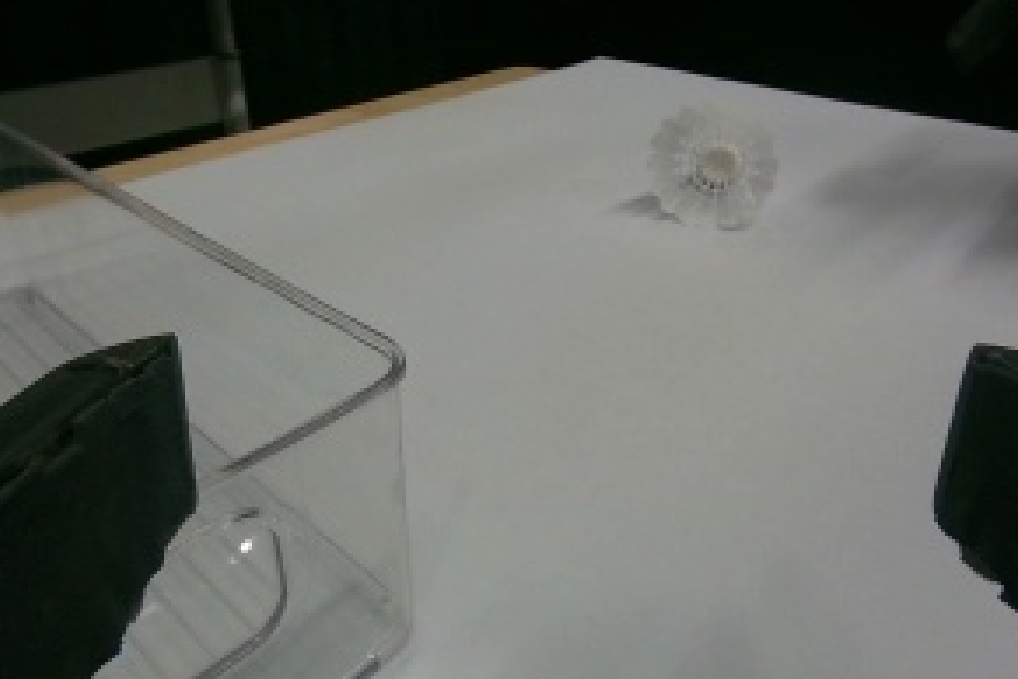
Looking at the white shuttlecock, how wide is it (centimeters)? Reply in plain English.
Probably around 6.2 cm.
